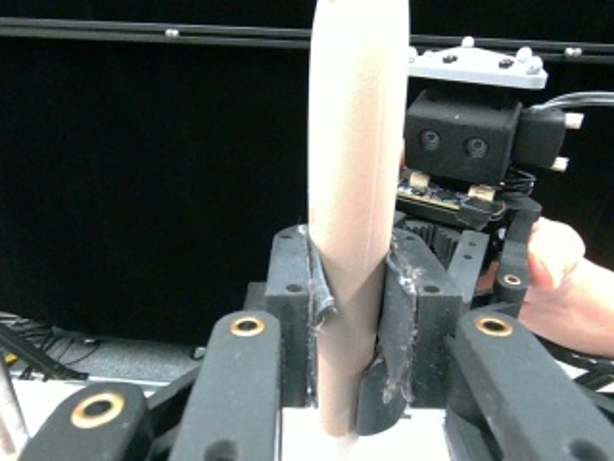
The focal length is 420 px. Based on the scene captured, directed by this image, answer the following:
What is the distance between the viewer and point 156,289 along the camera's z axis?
115.0 centimetres

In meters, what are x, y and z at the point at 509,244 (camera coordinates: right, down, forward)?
(0.082, 0.006, 0.168)

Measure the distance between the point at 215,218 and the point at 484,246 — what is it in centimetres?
91.1

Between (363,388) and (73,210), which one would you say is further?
(73,210)

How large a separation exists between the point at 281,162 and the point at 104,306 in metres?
0.701

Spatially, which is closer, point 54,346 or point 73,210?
point 73,210

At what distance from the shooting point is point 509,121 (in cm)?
15.1

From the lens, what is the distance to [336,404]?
109mm

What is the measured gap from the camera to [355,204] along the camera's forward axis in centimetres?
8.5

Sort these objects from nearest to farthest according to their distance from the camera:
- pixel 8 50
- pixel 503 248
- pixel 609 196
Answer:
pixel 503 248 → pixel 8 50 → pixel 609 196

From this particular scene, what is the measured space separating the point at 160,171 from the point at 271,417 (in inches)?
39.64

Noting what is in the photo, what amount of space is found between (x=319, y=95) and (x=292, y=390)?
0.187 feet

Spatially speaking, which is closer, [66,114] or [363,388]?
[363,388]

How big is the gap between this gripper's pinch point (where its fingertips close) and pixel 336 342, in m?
0.025

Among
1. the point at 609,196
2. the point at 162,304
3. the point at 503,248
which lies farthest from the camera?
the point at 162,304

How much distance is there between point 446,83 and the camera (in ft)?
0.550

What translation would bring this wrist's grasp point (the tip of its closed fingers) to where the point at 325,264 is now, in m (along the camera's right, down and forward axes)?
(-0.007, 0.001, -0.021)

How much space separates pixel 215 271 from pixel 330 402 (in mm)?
1020

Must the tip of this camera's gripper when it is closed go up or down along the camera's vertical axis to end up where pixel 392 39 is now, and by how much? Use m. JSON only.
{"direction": "up", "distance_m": 0.040}

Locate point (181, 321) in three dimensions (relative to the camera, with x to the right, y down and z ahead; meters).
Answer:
(-0.361, 0.262, 1.194)

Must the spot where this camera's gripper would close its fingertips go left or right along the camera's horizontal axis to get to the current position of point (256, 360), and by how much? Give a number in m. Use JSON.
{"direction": "left", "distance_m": 0.019}

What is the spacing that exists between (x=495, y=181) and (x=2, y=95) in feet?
3.701

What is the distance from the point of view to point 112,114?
930 mm

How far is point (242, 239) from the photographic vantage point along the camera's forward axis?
1.042 metres

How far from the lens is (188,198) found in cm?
100.7

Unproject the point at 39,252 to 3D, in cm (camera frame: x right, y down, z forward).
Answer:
(-73.7, 6.1, 114.0)

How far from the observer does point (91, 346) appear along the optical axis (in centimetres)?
128.4
